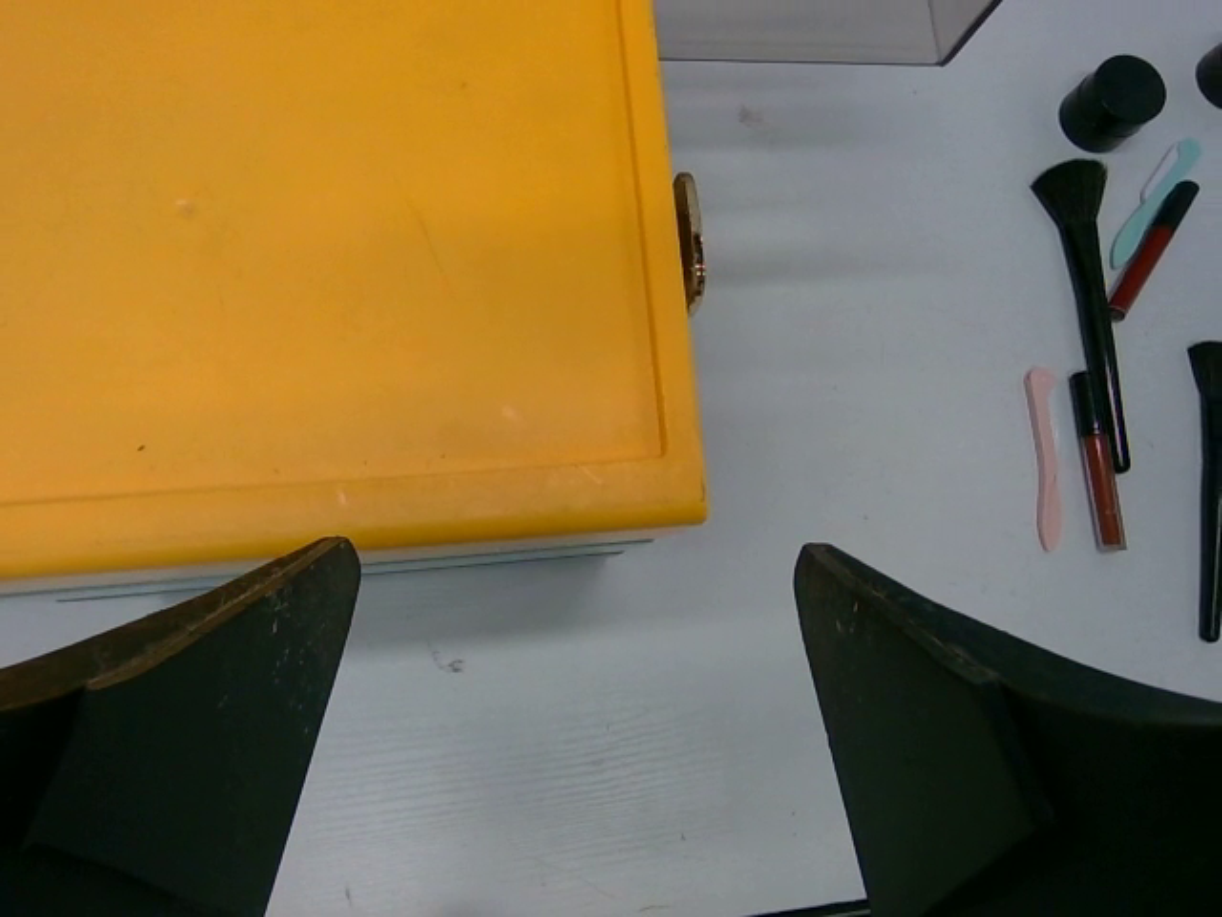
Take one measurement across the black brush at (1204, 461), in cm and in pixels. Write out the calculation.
Physical size ≈ 17.3 cm
Opposite edges: (1204, 342), (1204, 639)
Apparent size = 639 − 342 = 297 px
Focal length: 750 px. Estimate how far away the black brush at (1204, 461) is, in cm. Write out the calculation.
Depth = focal length × physical size ÷ apparent size = 750 × 17.3 ÷ 297 = 43.7 cm
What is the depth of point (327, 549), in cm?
13.7
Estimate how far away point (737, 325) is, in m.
0.421
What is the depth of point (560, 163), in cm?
17.7
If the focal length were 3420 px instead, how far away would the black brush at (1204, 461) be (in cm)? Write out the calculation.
Depth = focal length × physical size ÷ apparent size = 3420 × 17.3 ÷ 297 = 199.2 cm
